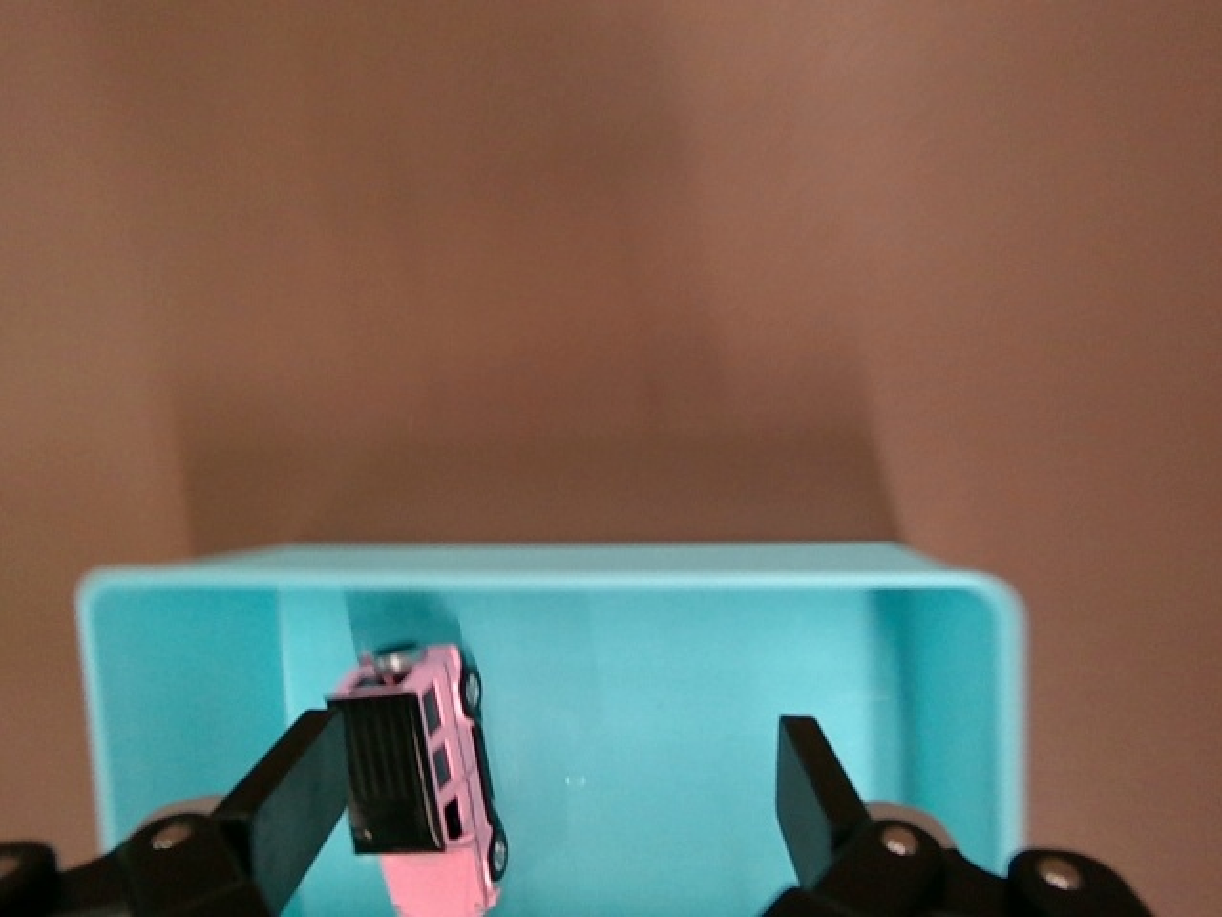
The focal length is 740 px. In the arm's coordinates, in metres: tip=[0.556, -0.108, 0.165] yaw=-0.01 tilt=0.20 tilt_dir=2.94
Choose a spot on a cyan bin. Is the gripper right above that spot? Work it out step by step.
Cyan bin: at (642, 667)
Spot straight below the gripper: (662, 562)
Offset right in the picture ≈ -0.010 m
Offset up in the picture ≈ -0.049 m
Picture right, in the arm's axes = (cos(yaw), sin(yaw)) = (cos(-0.01), sin(-0.01)) = (1.000, -0.010)
Picture up, in the arm's axes = (-sin(yaw), cos(yaw)) = (0.010, 1.000)
Move = offset right × picture right + offset up × picture up = -0.010 × (1.000, -0.010) + (-0.049) × (0.010, 1.000) = (-0.010, -0.049) m
New position = tip + move = (0.556, -0.108) + (-0.010, -0.049) = (0.546, -0.157) m
Length of the move = √((-0.010)² + (-0.049)²) = 0.050 m
Lined up (within 0.02 m)? 0.050 ≥ 0.02, so no
